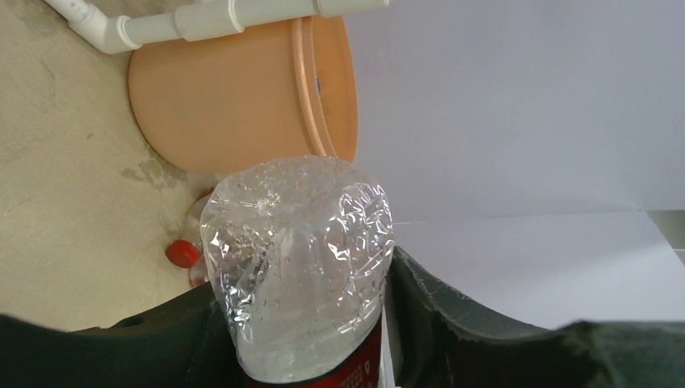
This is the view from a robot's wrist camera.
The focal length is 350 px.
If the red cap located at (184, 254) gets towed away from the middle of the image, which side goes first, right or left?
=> Left
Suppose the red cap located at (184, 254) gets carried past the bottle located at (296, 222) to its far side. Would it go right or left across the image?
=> Right
